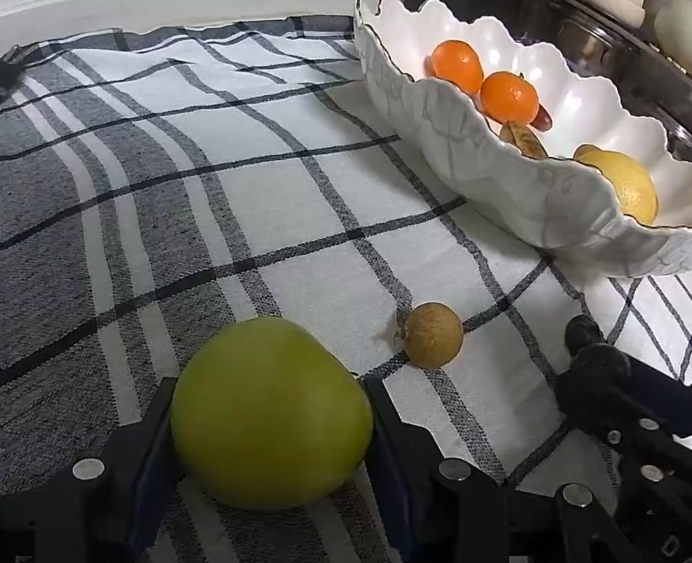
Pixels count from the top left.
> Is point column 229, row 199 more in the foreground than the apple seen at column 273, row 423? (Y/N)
N.
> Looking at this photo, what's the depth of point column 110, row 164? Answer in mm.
Approximately 180 millimetres.
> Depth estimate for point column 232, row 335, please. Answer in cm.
Approximately 9.5 centimetres.
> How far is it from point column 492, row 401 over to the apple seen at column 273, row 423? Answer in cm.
Approximately 10.1 centimetres.
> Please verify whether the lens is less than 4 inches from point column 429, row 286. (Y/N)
N.
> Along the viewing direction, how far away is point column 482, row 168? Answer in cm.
Approximately 17.4 centimetres.
